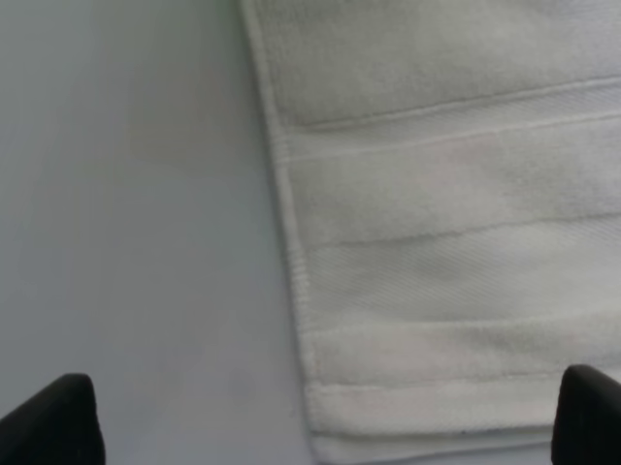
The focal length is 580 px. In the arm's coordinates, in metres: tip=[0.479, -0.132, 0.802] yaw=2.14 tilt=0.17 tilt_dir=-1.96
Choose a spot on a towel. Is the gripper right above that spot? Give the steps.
Towel: pixel (444, 131)
Where the gripper would land: (345, 271)
Gap right in the picture ≈ 0.030 m
Gap up in the picture ≈ 0.046 m
Picture right, in the arm's axes = (cos(yaw), sin(yaw)) = (cos(2.14), sin(2.14)) = (-0.539, 0.842)
Picture up, in the arm's axes = (-sin(yaw), cos(yaw)) = (-0.842, -0.539)
Move = gap right × picture right + gap up × picture up = 0.030 × (-0.539, 0.842) + 0.046 × (-0.842, -0.539) = (-0.055, 0.000) m
Goal = tip + move = (0.479, -0.132) + (-0.055, 0.000) = (0.424, -0.132) m
Length of the move = √((-0.055)² + 0.000²) = 0.055 m
Lined up (within 0.02 m)? 0.055 ≥ 0.02, so no
